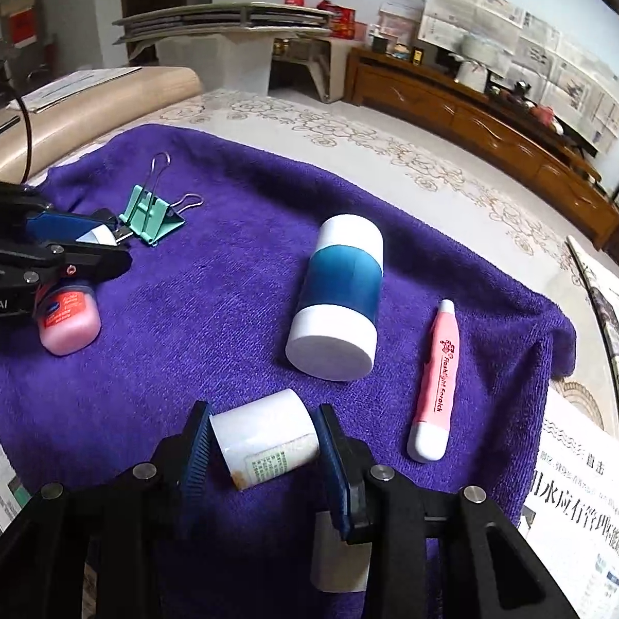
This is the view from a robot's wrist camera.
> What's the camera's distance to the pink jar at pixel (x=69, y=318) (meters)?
0.129 m
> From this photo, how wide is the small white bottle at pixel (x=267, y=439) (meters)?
0.031 m
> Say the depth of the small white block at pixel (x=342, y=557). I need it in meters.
0.080 m
